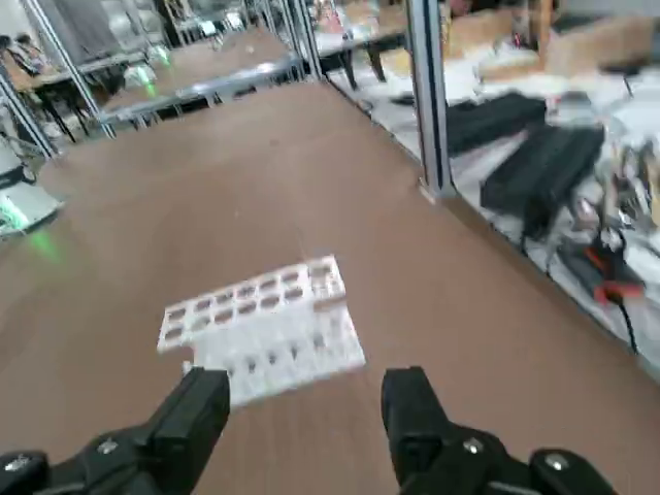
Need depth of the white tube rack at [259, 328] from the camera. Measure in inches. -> 18.3 inches
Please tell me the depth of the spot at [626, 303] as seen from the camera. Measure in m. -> 0.456 metres
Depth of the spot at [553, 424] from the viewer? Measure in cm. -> 37.5 centimetres
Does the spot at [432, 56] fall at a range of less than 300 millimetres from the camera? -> No
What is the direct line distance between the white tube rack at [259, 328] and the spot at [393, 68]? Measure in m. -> 1.379 metres
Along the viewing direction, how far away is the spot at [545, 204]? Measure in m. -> 0.597 metres
